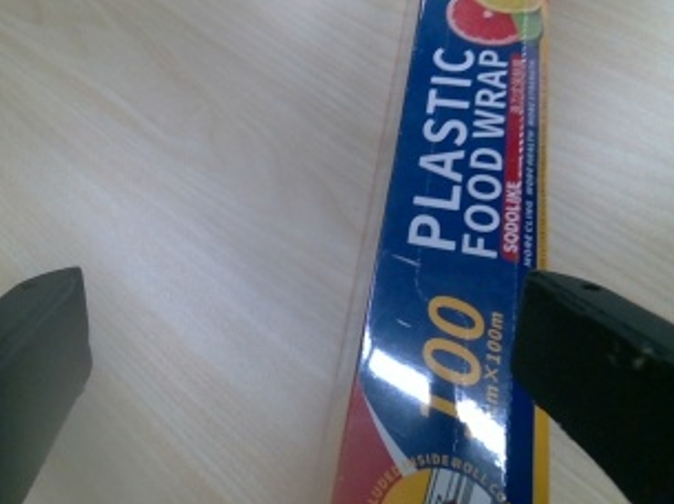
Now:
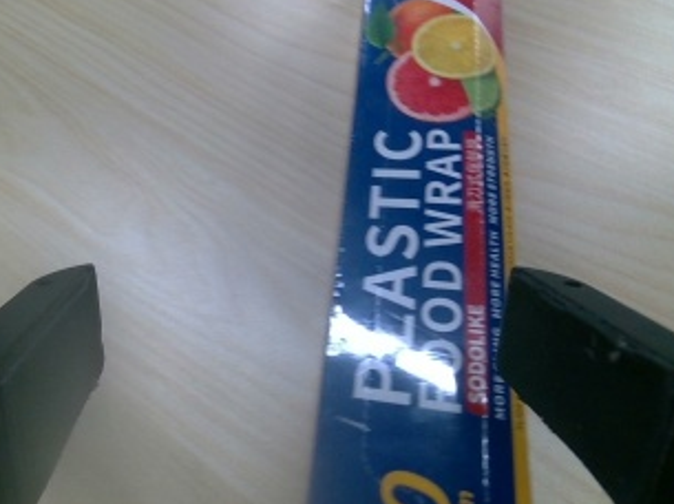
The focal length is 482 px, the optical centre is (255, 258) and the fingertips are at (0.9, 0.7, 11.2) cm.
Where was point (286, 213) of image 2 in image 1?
[337, 132]
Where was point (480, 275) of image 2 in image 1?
[518, 159]
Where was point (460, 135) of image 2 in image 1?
[508, 56]
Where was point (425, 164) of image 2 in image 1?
[476, 76]
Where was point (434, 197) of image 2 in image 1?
[482, 101]
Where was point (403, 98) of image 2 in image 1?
[459, 24]
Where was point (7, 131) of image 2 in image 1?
[84, 41]
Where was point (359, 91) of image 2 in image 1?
[423, 17]
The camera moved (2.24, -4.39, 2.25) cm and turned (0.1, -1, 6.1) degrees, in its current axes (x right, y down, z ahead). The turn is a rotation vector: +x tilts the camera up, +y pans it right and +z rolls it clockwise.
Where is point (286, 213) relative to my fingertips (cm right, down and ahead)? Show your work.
Match in image 1: (337, 132)
Lens distortion: small
Corrected for the turn = (337, 132) rotated by (-0.1, 1, -6.1) degrees = (332, 124)
Disparity in y = 124 - 213 = -89 px
Pixels from centre = 124 - 258 = -134 px
Depth = (focal length * move down - pixels from centre * move ahead) / disparity = (482 * (-4.39) - (-134) * 2.25) / (-89) = (-2115.98 - (-301.5)) / (-89) = -1814.48 / (-89) = 20.4 cm
Right of the camera = (x - centre x) * depth / focal length = (286 - 255) * 20.4 / 482 = 1.3 cm
Down from the camera = (y - centre y) * depth / focal length = (213 - 258) * 20.4 / 482 = -1.9 cm
From the fingertips = (right, down, depth) - fingertips = (1.3, -1.9, 20.4) - (0.9, 0.7, 11.2) = (0.4, -2.6, 9.2) cm
Between the fingers? no
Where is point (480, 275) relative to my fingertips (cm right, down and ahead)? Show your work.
Match in image 1: (518, 159)
Lens distortion: small
Corrected for the turn = (518, 159) rotated by (-0.1, 1, -6.1) degrees = (517, 131)
Disparity in y = 131 - 275 = -144 px
Pixels from centre = 131 - 258 = -127 px
Depth = (focal length * move down - pixels from centre * move ahead) / disparity = (482 * (-4.39) - (-127) * 2.25) / (-144) = (-2115.98 - (-285.75)) / (-144) = -1830.23 / (-144) = 12.7 cm
Right of the camera = (x - centre x) * depth / focal length = (480 - 255) * 12.7 / 482 = 5.9 cm
Down from the camera = (y - centre y) * depth / focal length = (275 - 258) * 12.7 / 482 = 0.4 cm
From the fingertips = (right, down, depth) - fingertips = (5.9, 0.4, 12.7) - (0.9, 0.7, 11.2) = (5.0, -0.3, 1.5) cm
Between the fingers? no
